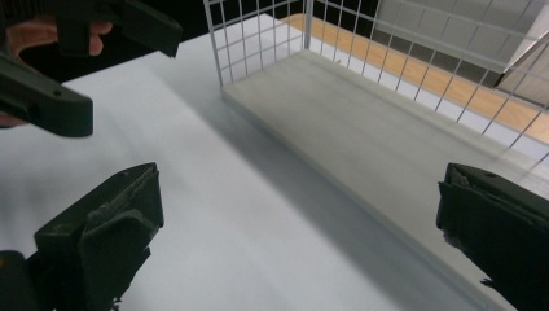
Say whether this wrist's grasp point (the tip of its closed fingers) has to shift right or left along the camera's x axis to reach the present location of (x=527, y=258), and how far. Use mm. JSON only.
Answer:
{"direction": "right", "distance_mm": 47}

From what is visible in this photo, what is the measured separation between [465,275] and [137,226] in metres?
0.22

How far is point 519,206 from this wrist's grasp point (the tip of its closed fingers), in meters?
0.07

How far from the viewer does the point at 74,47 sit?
0.18m

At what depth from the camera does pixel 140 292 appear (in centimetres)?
20.8

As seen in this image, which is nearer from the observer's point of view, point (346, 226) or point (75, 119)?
point (75, 119)

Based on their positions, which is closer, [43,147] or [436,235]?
[436,235]

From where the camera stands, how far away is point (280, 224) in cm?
24.3

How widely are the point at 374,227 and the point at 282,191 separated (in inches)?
3.41

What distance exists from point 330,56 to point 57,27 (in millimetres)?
341

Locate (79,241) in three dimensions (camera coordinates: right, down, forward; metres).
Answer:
(-0.038, 0.017, 0.055)

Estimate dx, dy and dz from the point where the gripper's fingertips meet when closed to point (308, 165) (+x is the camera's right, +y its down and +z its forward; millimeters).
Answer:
(26, 4, 171)

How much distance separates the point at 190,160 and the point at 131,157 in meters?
0.07

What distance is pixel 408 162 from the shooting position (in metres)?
0.27

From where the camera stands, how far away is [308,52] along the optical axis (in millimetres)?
419

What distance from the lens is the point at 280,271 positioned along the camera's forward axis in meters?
0.22

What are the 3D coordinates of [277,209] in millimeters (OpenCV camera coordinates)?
(3, 49, 254)

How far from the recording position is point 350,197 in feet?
0.84

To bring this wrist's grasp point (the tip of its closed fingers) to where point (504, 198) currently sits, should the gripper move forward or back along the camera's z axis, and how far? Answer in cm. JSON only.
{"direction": "back", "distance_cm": 4.4}

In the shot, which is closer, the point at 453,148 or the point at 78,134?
the point at 78,134

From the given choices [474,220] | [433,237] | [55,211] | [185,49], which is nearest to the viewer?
[474,220]

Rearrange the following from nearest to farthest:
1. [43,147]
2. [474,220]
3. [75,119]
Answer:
[474,220]
[75,119]
[43,147]

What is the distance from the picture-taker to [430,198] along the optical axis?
0.783 feet

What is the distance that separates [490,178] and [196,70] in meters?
0.40

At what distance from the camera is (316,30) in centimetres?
48.7

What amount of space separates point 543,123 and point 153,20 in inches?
16.67

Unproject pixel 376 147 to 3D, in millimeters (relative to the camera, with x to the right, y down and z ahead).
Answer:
(102, -8, 282)
